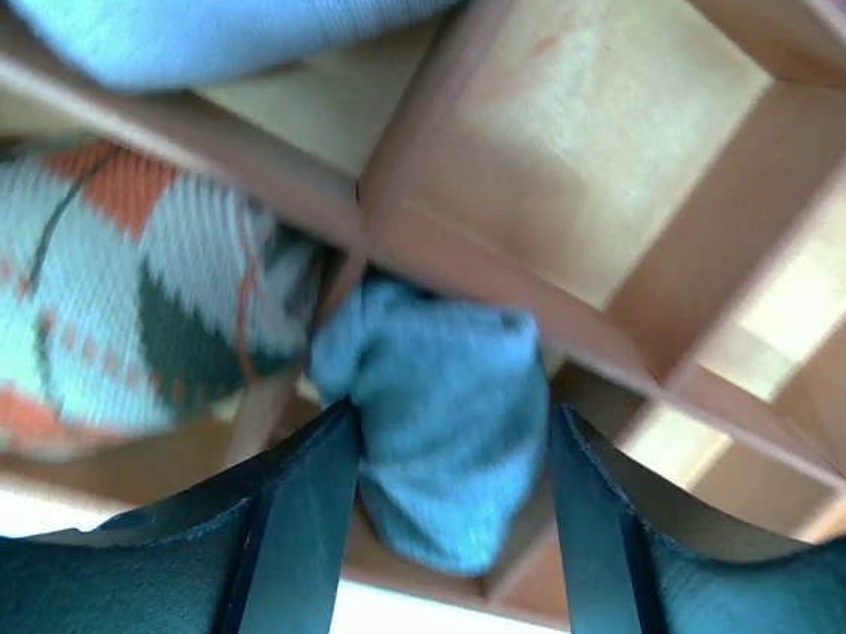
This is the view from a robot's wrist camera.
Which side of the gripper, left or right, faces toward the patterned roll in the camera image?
left
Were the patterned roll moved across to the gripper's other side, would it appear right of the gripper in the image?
yes
